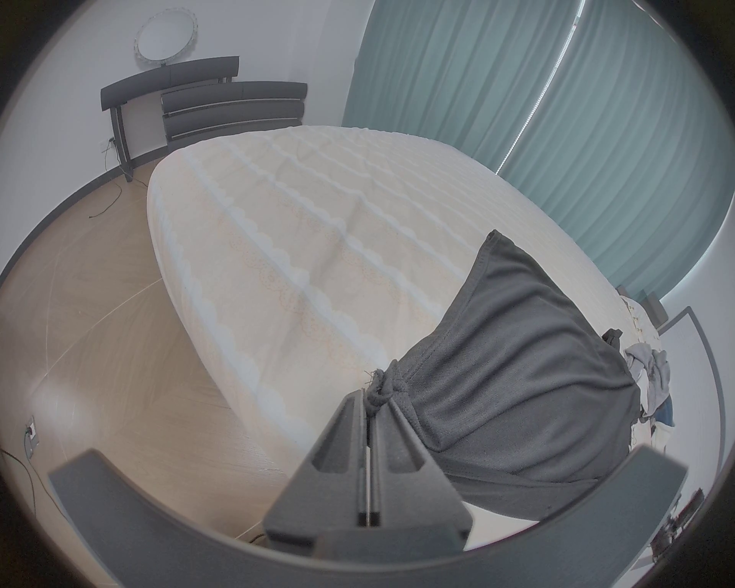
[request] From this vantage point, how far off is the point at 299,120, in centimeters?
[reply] Close to 145.5 cm.
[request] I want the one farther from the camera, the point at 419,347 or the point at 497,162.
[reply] The point at 497,162.
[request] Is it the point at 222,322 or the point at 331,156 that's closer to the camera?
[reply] The point at 222,322 is in front.
